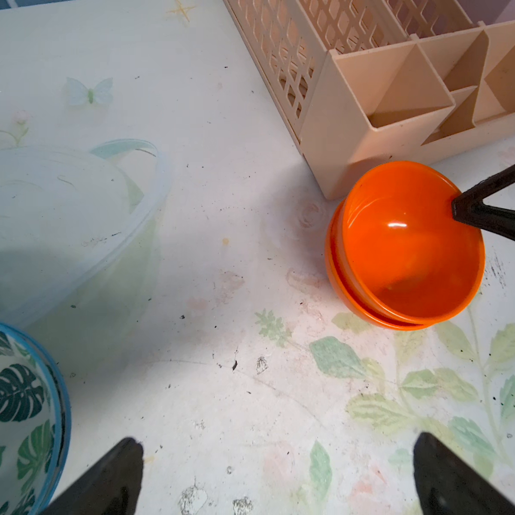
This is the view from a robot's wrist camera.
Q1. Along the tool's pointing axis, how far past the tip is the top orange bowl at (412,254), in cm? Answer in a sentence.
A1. Along the tool axis, the top orange bowl at (412,254) sits beyond the tool tip by 15.5 cm.

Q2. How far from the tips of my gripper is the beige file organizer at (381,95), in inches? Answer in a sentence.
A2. The separation between the fingertips and the beige file organizer at (381,95) measures 10.6 in.

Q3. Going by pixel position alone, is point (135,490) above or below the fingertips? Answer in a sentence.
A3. Point (135,490) appears below the fingertips in the frame.

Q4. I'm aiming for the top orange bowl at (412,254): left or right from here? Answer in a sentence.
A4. To center on the top orange bowl at (412,254), the arm must translate right.

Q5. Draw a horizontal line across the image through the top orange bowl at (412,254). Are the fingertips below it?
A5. Yes.

